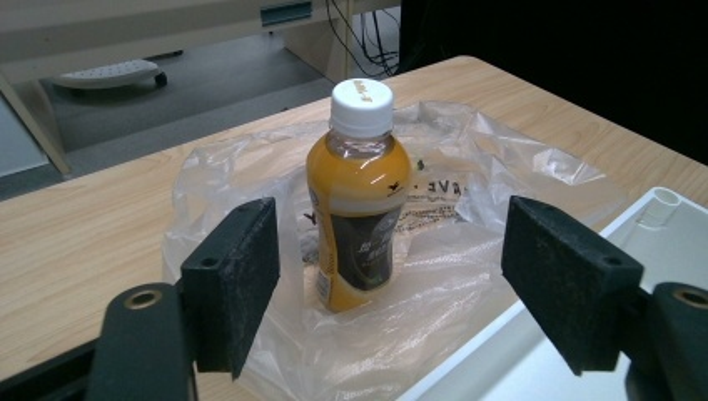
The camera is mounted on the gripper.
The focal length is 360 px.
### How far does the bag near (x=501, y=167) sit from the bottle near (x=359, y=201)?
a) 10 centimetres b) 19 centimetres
b

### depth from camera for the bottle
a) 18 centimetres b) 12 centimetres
a

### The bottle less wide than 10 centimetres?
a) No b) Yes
b

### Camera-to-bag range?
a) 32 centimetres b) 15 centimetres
a

